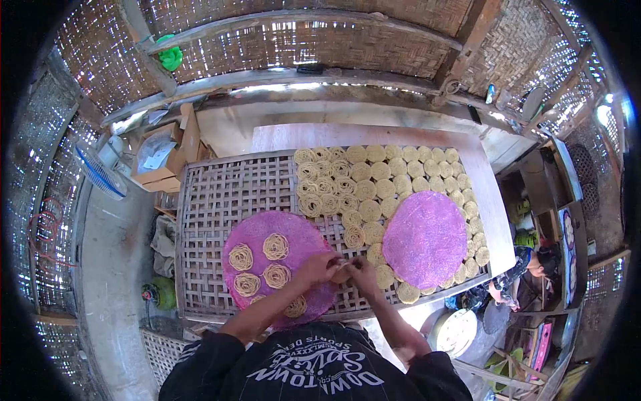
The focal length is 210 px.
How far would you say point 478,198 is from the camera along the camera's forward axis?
713mm

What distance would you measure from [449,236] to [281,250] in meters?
0.58

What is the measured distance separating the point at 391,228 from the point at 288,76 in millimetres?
703

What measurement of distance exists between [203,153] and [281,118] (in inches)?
17.79

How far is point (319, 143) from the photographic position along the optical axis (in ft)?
2.60

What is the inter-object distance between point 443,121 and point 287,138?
82.5cm

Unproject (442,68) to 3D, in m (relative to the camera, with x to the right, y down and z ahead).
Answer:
(0.584, -0.621, 0.714)

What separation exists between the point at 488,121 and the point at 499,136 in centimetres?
22.1

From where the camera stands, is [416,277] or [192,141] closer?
[416,277]

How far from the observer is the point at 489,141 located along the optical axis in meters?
0.98

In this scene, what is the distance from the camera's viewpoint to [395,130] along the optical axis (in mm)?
847

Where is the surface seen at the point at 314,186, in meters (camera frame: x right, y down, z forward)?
(-0.023, -0.038, 0.692)

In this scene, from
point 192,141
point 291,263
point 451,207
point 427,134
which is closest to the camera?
point 291,263

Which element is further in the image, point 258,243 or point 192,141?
point 192,141

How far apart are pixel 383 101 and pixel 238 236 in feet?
2.82

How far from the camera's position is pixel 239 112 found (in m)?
0.84

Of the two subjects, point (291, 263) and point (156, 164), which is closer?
point (291, 263)

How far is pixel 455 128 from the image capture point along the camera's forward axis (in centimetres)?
91.3

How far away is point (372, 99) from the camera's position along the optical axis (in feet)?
2.88

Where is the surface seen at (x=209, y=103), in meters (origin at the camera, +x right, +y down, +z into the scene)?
(-0.518, -0.435, 0.766)

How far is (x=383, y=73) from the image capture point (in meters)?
0.78

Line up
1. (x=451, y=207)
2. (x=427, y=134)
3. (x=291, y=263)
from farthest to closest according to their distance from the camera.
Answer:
(x=427, y=134) → (x=451, y=207) → (x=291, y=263)

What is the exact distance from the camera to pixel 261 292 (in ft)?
1.74
